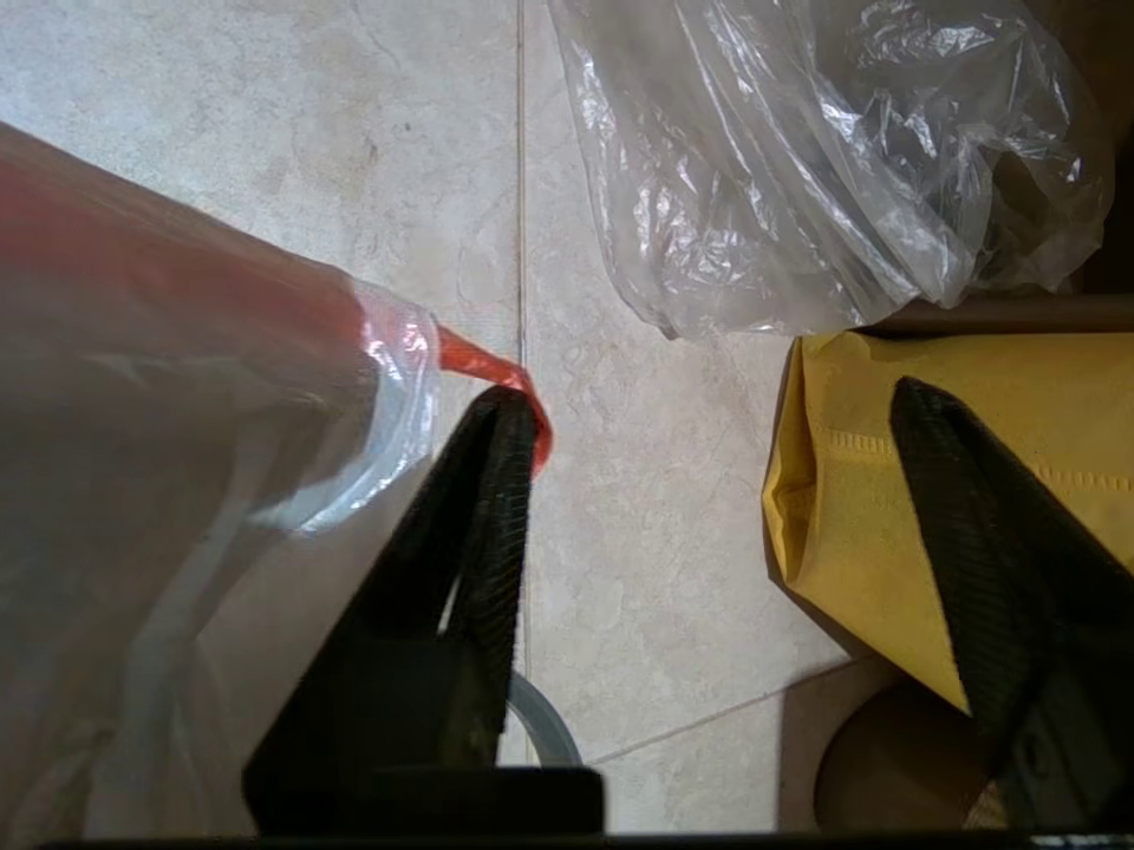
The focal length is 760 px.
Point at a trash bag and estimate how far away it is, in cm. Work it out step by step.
Pixel: (848, 149)
Endpoints: (587, 168), (1112, 168)
Size in the image = 1112 - 587 = 525 px
Physical size ~ 24.9 cm
Depth = focal length * physical size / size in the image = 760 * 24.9 / 525 = 36.0 cm
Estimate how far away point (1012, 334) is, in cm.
38.7
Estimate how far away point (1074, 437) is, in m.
0.325
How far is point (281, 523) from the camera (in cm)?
26.8
